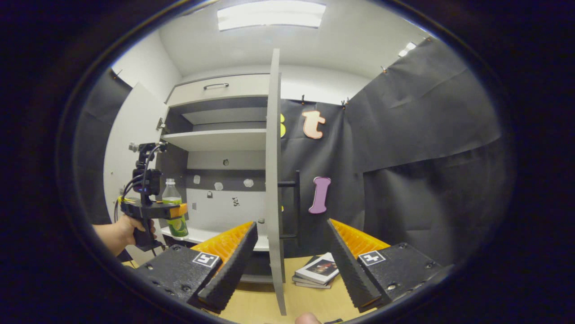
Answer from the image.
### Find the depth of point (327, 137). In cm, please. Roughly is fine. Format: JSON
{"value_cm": 109}

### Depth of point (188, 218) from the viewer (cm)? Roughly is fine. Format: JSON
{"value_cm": 59}

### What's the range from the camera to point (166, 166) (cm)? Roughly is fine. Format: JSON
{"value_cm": 48}

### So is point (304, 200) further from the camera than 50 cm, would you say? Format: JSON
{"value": true}

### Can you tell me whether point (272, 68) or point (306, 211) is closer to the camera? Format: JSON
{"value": "point (272, 68)"}

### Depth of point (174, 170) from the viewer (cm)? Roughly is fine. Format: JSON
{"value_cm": 53}

